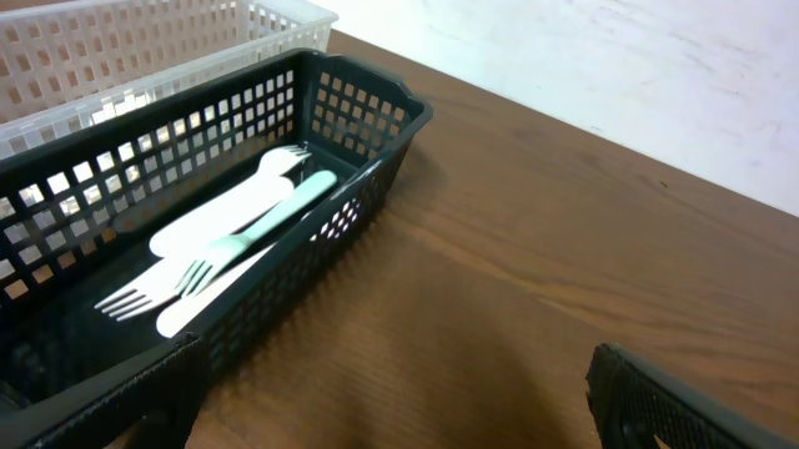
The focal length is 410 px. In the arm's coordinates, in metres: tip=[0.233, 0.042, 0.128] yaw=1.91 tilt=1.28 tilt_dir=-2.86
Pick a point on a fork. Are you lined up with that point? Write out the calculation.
Fork: at (226, 248)
Going straight down, the gripper lands: below the image
Offset right in the image ≈ -0.086 m
Offset up in the image ≈ 0.128 m
Image right, in the arm's axes = (cos(yaw), sin(yaw)) = (cos(1.91), sin(1.91)) = (-0.333, 0.943)
Image up, in the arm's axes = (-sin(yaw), cos(yaw)) = (-0.943, -0.333)
Move = offset right × image right + offset up × image up = -0.086 × (-0.333, 0.943) + 0.128 × (-0.943, -0.333) = (-0.092, -0.124) m
New position = tip + move = (0.233, 0.042) + (-0.092, -0.124) = (0.141, -0.082) m
Distance to move = √((-0.092)² + (-0.124)²) = 0.154 m
Lined up (within 0.02 m)? 0.154 ≥ 0.02, so no
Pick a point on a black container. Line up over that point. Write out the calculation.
Black container: at (308, 99)
Going straight down, the gripper lands: below the image
Offset right in the image ≈ -0.064 m
Offset up in the image ≈ 0.285 m
Image right, in the arm's axes = (cos(yaw), sin(yaw)) = (cos(1.91), sin(1.91)) = (-0.333, 0.943)
Image up, in the arm's axes = (-sin(yaw), cos(yaw)) = (-0.943, -0.333)
Move = offset right × image right + offset up × image up = -0.064 × (-0.333, 0.943) + 0.285 × (-0.943, -0.333) = (-0.247, -0.155) m
New position = tip + move = (0.233, 0.042) + (-0.247, -0.155) = (-0.014, -0.113) m
Distance to move = √((-0.247)² + (-0.155)²) = 0.292 m
Already lined up (within 0.02 m)? 0.292 ≥ 0.02, so no
